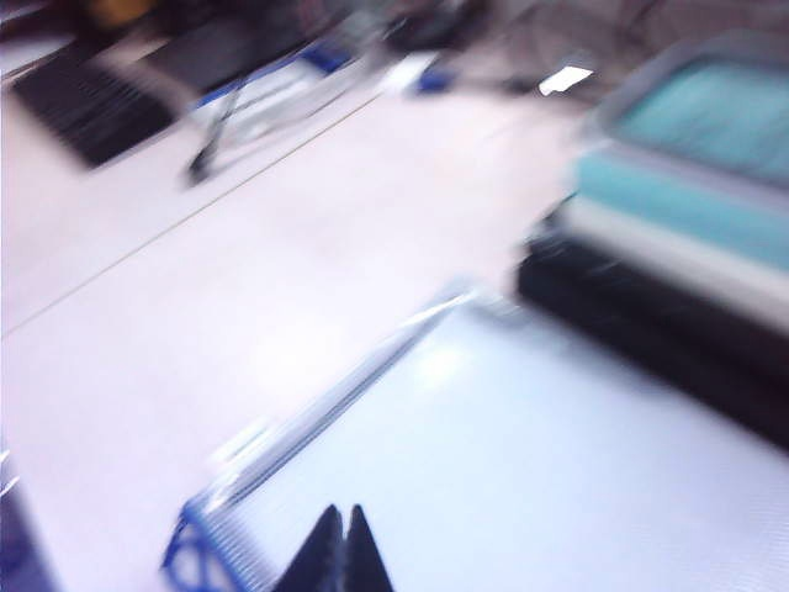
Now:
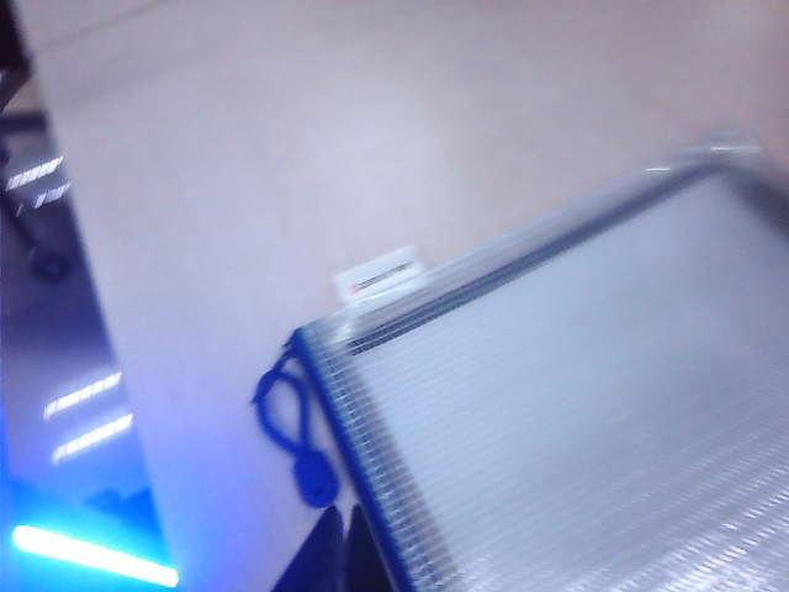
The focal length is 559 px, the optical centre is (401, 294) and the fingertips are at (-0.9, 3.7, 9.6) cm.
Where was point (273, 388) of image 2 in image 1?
[178, 554]
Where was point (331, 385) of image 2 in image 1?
[217, 536]
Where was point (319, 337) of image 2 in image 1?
[204, 502]
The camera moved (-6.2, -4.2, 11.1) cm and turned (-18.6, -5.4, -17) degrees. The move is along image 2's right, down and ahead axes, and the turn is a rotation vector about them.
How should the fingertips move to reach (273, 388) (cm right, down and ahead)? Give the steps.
Same point in image 1: (178, 554)
Lens distortion: small
Corrected for the turn = (178, 554) rotated by (18.6, 5.4, 17) degrees = (216, 294)
Parallax in y = 294 - 388 = -94 px
Pixels from centre = 294 - 294 = 0 px
Depth = (focal length × move down - pixels from centre × move ahead) / parallax = (559 × (-4.2) - 0 × 11.1) / (-94) = (-2347.8 - 0) / (-94) = -2347.8 / (-94) = 25.0 cm
Right of the camera = (x - centre x) × depth / focal length = (273 - 401) × 25.0 / 559 = -5.7 cm
Down from the camera = (y - centre y) × depth / focal length = (388 - 294) × 25.0 / 559 = 4.2 cm
From the fingertips = (right, down, depth) - fingertips = (-5.7, 4.2, 25.0) - (-0.9, 3.7, 9.6) = (-4.8, 0.5, 15.4) cm
Between the fingers? no
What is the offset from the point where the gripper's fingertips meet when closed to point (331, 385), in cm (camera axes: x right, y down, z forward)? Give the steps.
Same point in image 1: (217, 536)
Lens distortion: small
Corrected for the turn = (217, 536) rotated by (18.6, 5.4, 17) degrees = (252, 290)
Parallax in y = 290 - 385 = -95 px
Pixels from centre = 290 - 294 = -4 px
Depth = (focal length × move down - pixels from centre × move ahead) / parallax = (559 × (-4.2) - (-4) × 11.1) / (-95) = (-2347.8 - (-44.4)) / (-95) = -2303.4 / (-95) = 24.2 cm
Right of the camera = (x - centre x) × depth / focal length = (331 - 401) × 24.2 / 559 = -3.0 cm
Down from the camera = (y - centre y) × depth / focal length = (385 - 294) × 24.2 / 559 = 3.9 cm
From the fingertips = (right, down, depth) - fingertips = (-3.0, 3.9, 24.2) - (-0.9, 3.7, 9.6) = (-2.1, 0.2, 14.6) cm
Between the fingers? no
